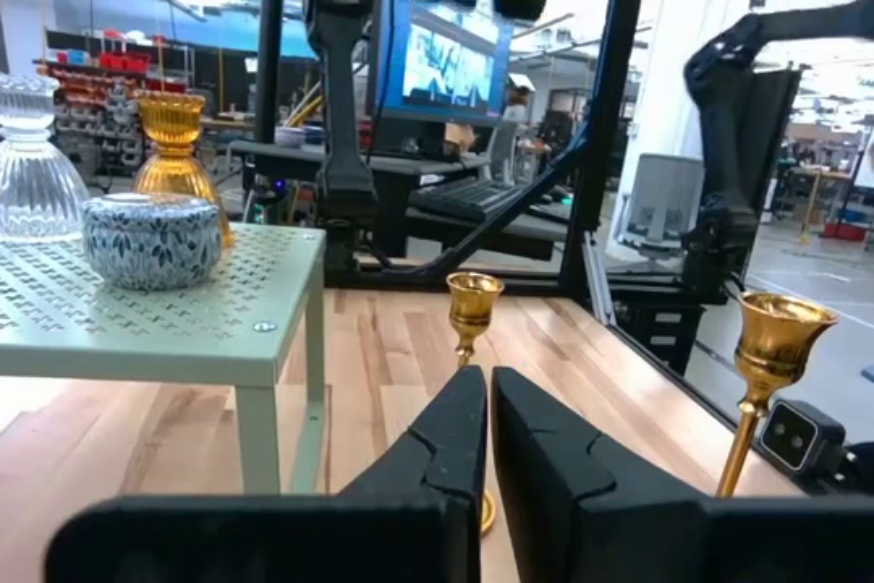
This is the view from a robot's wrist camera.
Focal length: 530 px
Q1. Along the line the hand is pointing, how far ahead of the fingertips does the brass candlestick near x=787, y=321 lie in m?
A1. 0.071

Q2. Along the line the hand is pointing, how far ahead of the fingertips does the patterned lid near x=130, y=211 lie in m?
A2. 0.145

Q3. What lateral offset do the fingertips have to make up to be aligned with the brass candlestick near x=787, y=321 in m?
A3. 0.110 right

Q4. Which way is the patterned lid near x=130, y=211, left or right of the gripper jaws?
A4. left

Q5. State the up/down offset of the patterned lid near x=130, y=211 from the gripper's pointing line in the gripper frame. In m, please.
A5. 0.009 up

